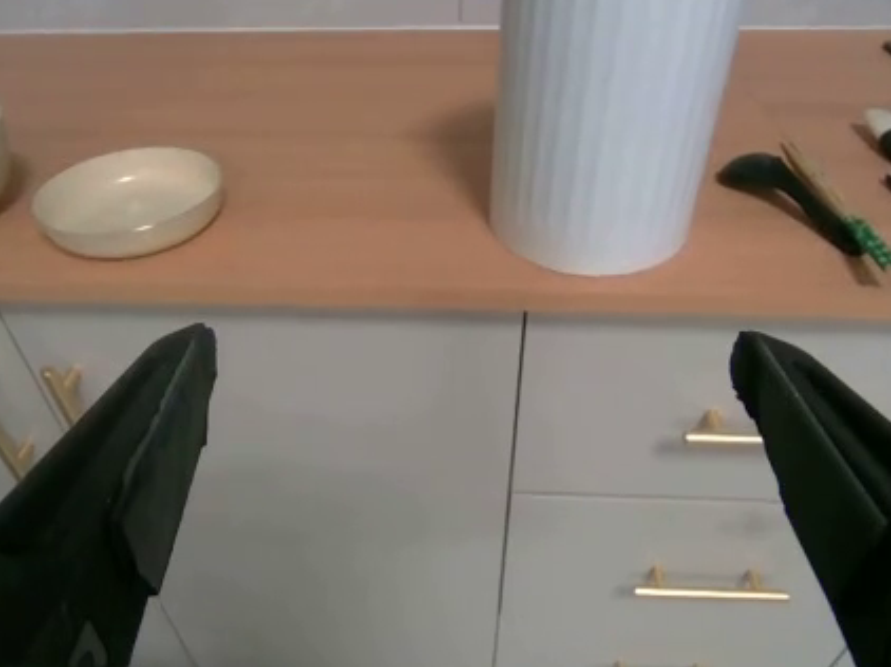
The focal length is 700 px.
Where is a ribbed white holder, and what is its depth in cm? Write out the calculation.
Location: (611, 125)
Endpoints: (494, 122), (711, 134)
Apparent span = sqrt((711 - 494)^2 + (134 - 122)^2) = 217 px
True span ≈ 12.4 cm
Distance from the camera = focal length * true span / apparent span = 700 * 12.4 / 217 = 40.0 cm
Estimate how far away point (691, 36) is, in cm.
34.2
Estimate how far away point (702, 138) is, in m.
0.390
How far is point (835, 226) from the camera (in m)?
0.459
